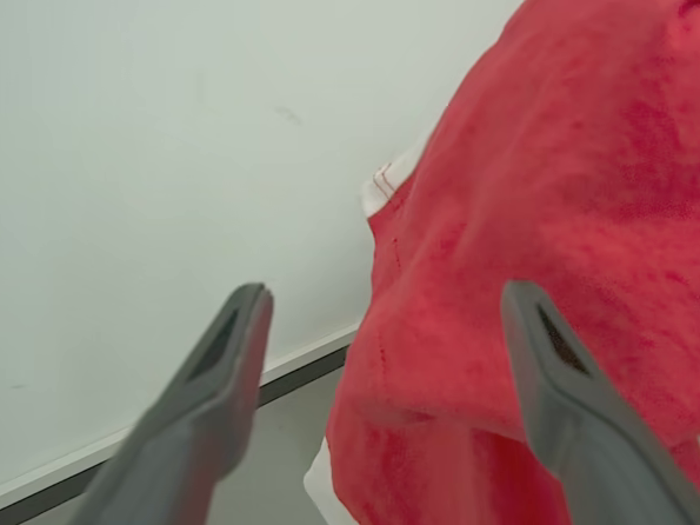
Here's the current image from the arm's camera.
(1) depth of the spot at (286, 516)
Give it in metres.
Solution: 0.740
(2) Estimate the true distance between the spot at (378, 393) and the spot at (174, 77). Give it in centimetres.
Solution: 54.3
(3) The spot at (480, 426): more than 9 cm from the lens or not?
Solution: yep
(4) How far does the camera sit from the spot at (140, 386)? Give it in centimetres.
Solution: 74.6
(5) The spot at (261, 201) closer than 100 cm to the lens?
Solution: yep
